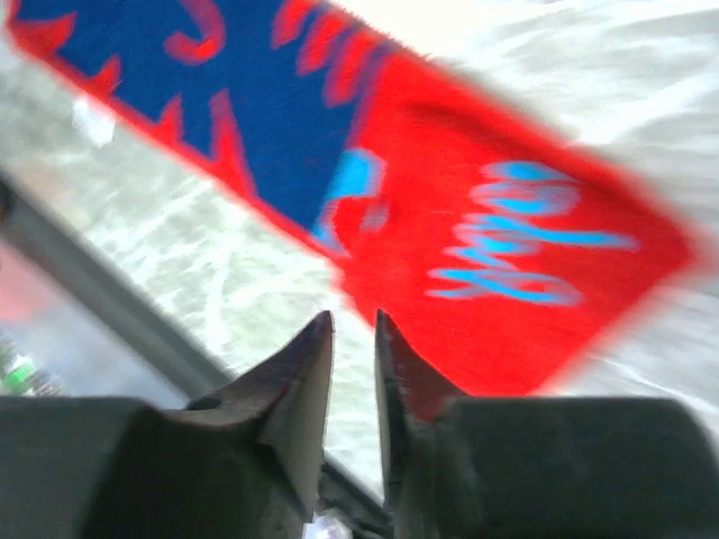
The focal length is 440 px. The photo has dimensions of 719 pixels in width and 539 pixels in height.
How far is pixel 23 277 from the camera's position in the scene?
55.3cm

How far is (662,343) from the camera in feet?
0.623

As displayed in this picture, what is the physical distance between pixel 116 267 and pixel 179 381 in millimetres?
144

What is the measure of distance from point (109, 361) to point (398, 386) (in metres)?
0.594

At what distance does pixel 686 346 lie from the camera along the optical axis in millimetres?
186

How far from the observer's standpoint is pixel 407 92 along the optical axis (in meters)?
0.181

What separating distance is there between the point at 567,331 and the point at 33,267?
1.890 feet

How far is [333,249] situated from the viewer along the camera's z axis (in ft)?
0.826

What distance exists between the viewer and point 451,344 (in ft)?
0.813

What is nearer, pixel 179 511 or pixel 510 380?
pixel 179 511

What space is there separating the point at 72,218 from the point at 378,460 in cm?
35.2

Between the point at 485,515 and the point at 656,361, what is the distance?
0.208 meters

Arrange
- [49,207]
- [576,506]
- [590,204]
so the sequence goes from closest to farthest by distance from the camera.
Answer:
[576,506], [590,204], [49,207]

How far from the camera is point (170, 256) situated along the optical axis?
0.354 m

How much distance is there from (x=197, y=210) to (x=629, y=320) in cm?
26.5

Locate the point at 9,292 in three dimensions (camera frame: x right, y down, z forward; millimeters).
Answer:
(-509, 36, 618)

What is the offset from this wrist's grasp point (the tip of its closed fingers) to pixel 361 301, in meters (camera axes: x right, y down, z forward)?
(0.001, 0.002, 0.117)

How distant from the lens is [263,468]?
2.50 inches

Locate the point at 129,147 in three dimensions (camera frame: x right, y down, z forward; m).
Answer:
(-0.165, -0.083, 0.302)

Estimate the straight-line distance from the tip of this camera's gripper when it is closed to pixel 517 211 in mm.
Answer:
90

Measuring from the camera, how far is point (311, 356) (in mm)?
108

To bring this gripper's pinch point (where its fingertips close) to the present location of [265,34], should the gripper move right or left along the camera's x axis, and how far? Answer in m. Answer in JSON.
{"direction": "left", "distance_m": 0.041}

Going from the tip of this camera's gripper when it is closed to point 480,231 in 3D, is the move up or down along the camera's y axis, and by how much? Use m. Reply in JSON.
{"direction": "up", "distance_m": 0.035}

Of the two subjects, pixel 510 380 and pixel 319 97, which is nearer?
pixel 319 97

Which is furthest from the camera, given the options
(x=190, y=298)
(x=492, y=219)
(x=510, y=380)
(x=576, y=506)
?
(x=190, y=298)

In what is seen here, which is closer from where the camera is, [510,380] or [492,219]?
[492,219]

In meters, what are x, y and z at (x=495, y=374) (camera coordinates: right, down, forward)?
(0.071, 0.059, 0.244)
